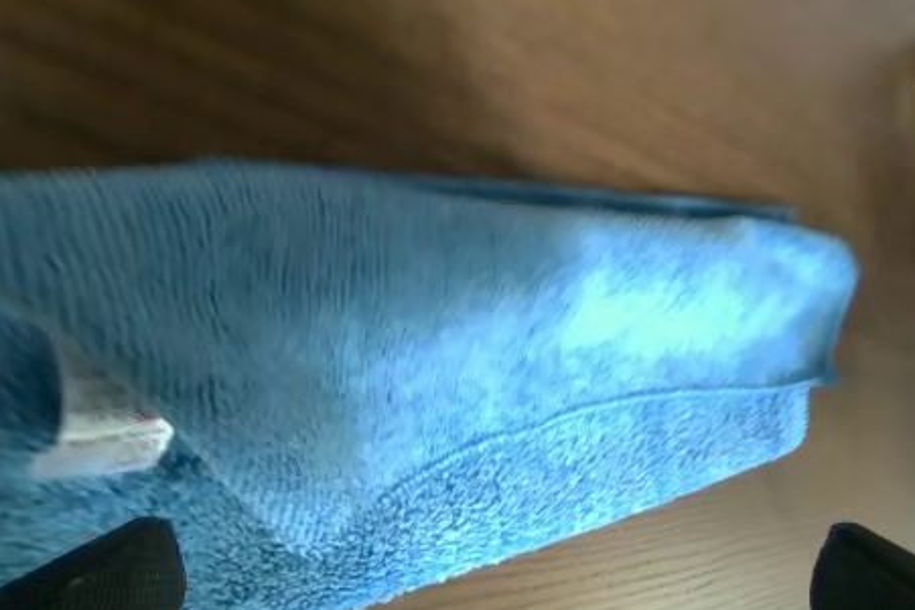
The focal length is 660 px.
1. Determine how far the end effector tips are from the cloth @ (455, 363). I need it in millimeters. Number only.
75
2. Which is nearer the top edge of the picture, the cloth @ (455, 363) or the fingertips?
the cloth @ (455, 363)
